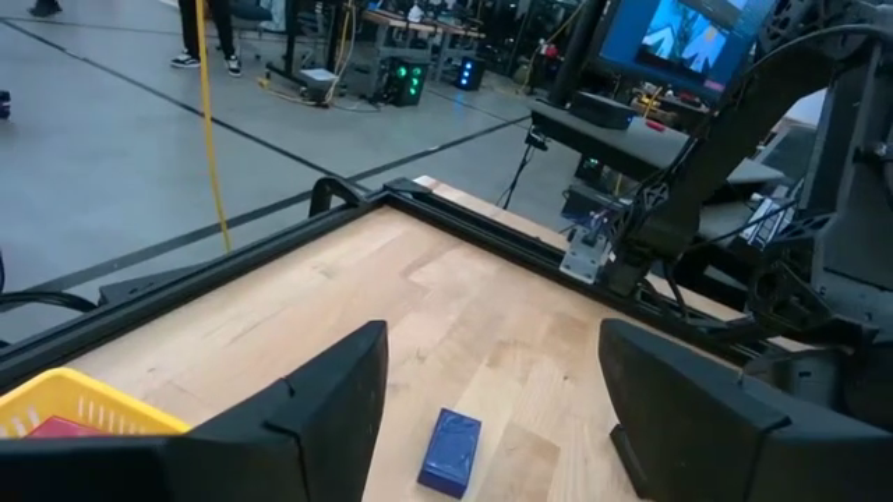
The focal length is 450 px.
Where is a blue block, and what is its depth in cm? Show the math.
Location: (449, 449)
Edge pixels: (429, 445), (474, 460)
Span in pixels = sqrt((474 - 429)**2 + (460 - 445)**2) = 47 px
Actual span ~ 3.4 cm
Distance = focal length * actual span / span in pixels = 450 * 3.4 / 47 = 32.6 cm
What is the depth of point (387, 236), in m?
0.61
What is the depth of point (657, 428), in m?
0.08
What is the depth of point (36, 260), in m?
1.52
